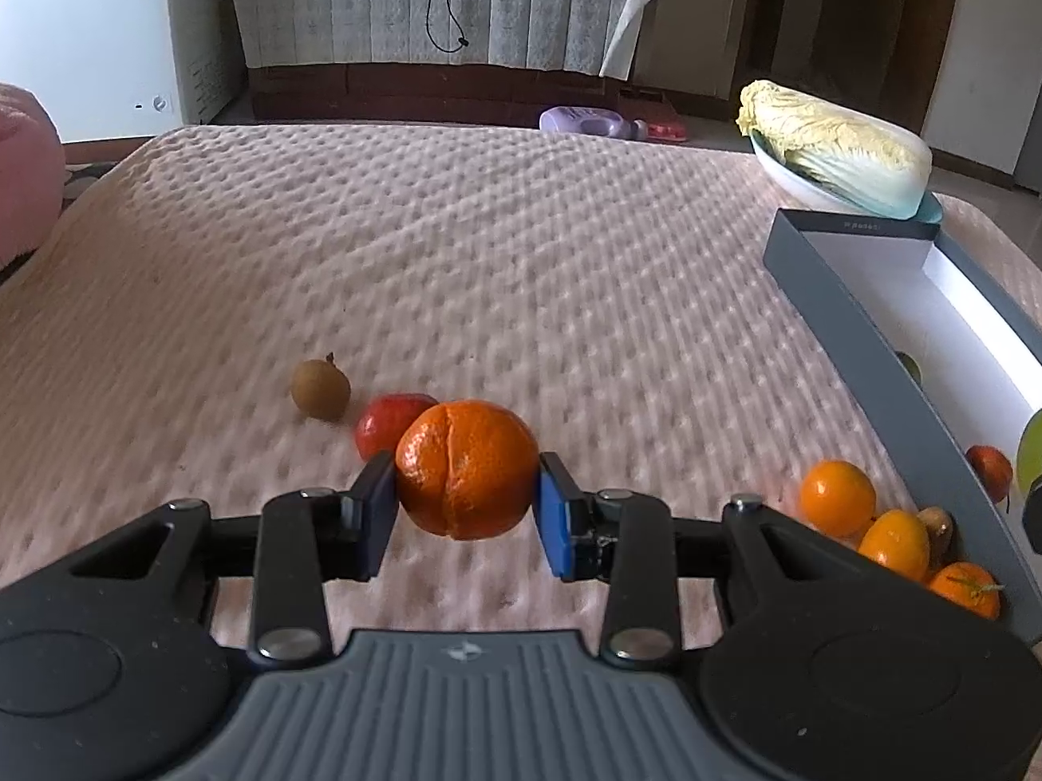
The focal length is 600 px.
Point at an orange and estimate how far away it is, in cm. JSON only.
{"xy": [467, 470], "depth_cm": 13.4}
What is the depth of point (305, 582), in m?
0.073
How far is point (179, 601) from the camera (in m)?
0.067
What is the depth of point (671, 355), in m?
0.296
